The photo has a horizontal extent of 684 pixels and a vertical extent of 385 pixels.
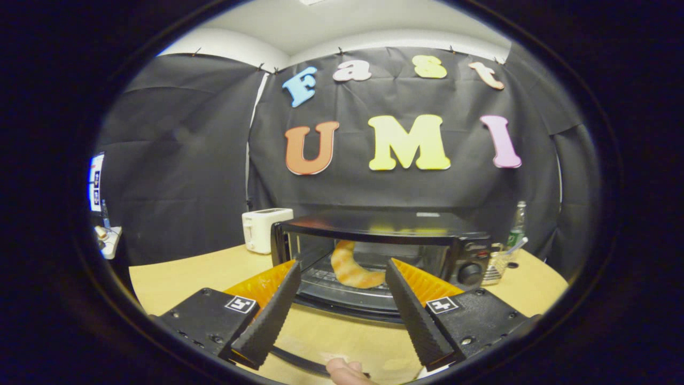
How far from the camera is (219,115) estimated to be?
2.468 feet

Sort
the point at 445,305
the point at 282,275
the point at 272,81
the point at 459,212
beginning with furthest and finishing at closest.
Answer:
the point at 272,81 > the point at 459,212 > the point at 282,275 > the point at 445,305

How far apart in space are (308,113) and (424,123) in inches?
24.95

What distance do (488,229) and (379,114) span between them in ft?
2.598

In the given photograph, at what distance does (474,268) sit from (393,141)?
687 mm

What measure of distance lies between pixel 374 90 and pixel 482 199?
2.678 feet

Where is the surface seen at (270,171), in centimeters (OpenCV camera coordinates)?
(-40.8, -15.1, 88.7)

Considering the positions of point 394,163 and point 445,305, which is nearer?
point 445,305

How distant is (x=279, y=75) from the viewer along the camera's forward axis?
3.332 ft

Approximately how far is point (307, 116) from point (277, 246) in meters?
0.877

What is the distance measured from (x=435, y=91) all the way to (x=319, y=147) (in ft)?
2.355

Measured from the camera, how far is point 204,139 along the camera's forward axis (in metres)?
0.702

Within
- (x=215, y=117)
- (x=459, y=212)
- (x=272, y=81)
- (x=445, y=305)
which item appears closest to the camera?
(x=445, y=305)

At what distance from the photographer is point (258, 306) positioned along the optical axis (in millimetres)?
69

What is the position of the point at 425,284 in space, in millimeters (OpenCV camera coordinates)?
(59, 73, 99)

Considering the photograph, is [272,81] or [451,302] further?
[272,81]

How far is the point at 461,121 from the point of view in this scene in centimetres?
59.8

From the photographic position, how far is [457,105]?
60.5 centimetres

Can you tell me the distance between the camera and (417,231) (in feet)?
0.701

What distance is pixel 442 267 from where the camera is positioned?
7.40 inches

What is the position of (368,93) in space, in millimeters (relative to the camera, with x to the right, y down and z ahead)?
(131, -623, 769)

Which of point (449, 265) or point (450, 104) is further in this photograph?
point (450, 104)

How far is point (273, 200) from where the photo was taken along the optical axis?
88.1 centimetres
